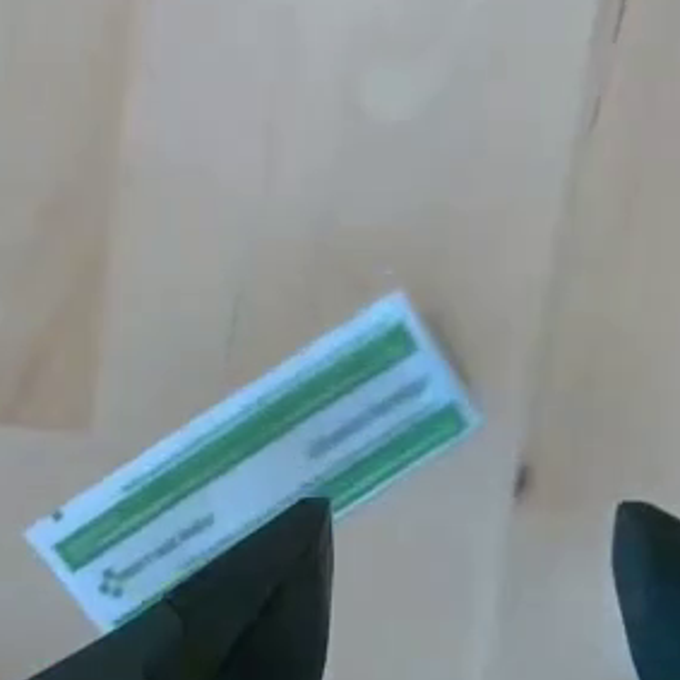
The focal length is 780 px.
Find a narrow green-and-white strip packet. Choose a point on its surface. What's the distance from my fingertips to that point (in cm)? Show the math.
Where the fingertips would meet: pixel (488, 542), depth ≈ 11.0 cm
Narrow green-and-white strip packet: pixel (255, 460), depth ≈ 15.8 cm
Forward = object depth − fingertip depth = 15.8 − 11.0 = 4.8 cm
Right of the fingertips ≈ -4.3 cm
Down from the fingertips ≈ -0.8 cm
Straight-line distance = √(forward² + right² + down²) = √(4.8² + (-4.3)² + (-0.8)²) = 6.5 cm
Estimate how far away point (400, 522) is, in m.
0.16
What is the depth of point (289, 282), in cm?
15.3
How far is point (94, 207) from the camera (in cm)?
14.7
